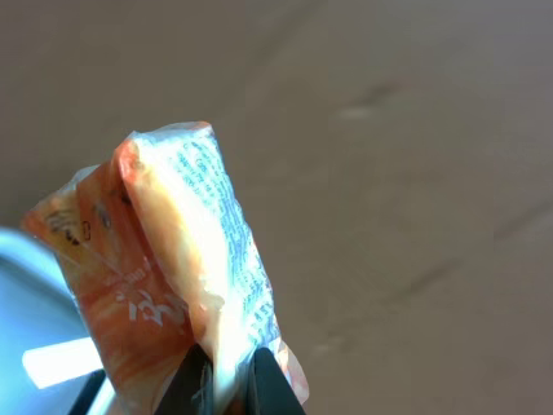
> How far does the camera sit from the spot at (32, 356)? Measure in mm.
149 mm
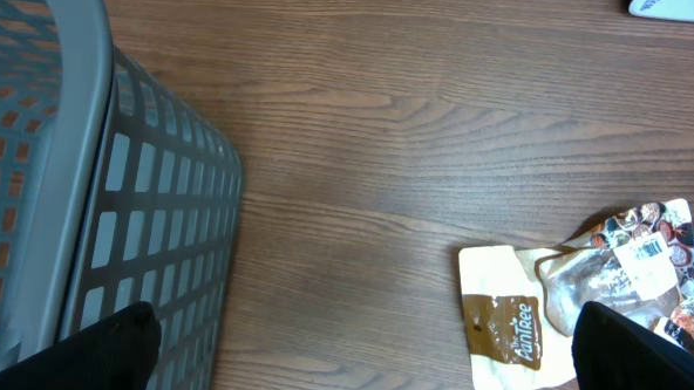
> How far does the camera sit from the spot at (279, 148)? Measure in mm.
412 mm
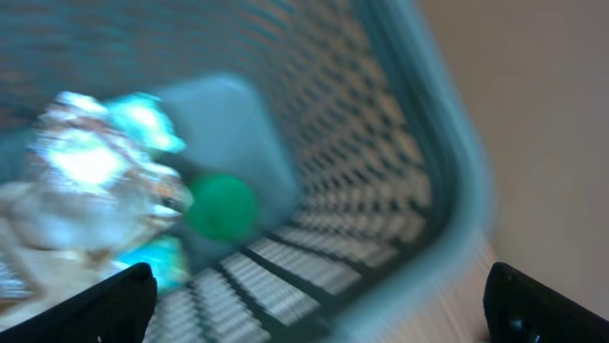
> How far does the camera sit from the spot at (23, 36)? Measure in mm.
219 mm
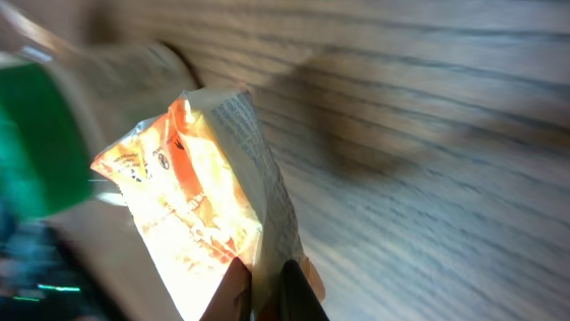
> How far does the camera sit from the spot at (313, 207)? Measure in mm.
150 mm
